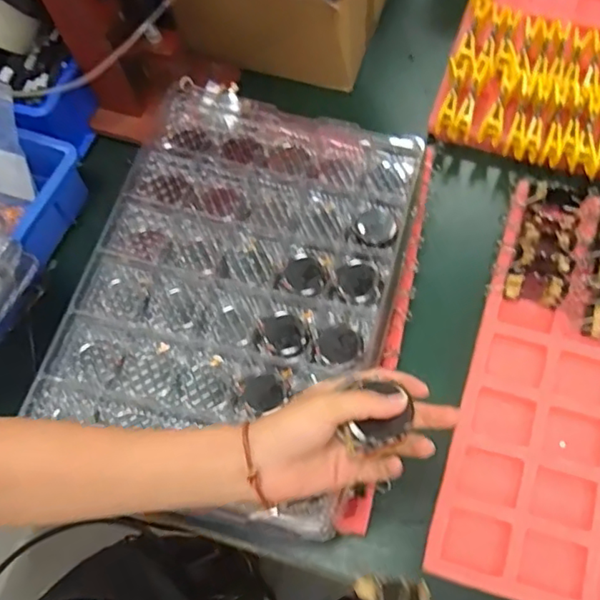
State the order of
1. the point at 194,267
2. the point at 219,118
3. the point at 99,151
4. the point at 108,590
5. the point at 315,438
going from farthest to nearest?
the point at 99,151 → the point at 219,118 → the point at 194,267 → the point at 108,590 → the point at 315,438

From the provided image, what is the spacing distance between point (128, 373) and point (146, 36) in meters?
0.424

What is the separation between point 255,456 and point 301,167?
414mm

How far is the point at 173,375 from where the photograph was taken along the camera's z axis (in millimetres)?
578

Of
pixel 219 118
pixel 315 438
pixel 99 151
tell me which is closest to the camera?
pixel 315 438

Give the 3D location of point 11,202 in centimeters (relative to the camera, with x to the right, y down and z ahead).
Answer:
(-37.1, -12.0, 82.6)

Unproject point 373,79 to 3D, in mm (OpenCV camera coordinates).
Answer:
(112, -317, 877)

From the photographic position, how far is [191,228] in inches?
25.86

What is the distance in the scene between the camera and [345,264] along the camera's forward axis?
60.7cm

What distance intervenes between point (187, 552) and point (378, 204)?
1.449 ft

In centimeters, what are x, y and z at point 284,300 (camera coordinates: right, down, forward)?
(-1.4, 0.3, 60.2)

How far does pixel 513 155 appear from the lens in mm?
771

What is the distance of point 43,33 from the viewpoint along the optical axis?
2.649 feet

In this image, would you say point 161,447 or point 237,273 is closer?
point 161,447

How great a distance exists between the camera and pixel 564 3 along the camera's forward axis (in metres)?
0.879

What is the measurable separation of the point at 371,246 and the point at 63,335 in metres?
0.322

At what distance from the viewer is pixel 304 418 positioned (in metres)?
0.359

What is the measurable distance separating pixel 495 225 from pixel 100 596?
24.42 inches

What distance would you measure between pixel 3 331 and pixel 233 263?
0.825 feet

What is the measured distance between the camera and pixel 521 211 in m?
0.709

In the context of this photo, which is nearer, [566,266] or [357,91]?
[566,266]

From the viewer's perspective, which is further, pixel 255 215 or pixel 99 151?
pixel 99 151

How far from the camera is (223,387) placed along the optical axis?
22.31 inches
